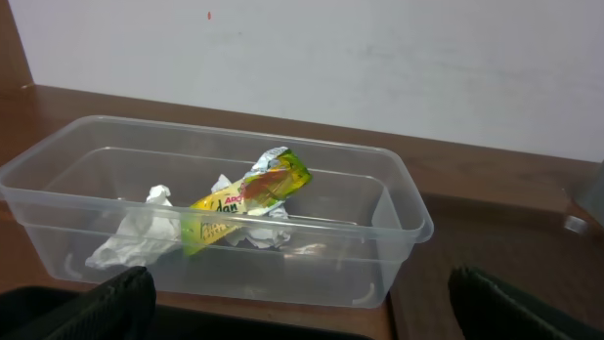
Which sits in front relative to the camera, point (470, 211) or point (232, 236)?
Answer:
point (232, 236)
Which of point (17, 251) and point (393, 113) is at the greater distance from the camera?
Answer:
point (393, 113)
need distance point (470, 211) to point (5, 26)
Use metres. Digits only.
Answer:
0.813
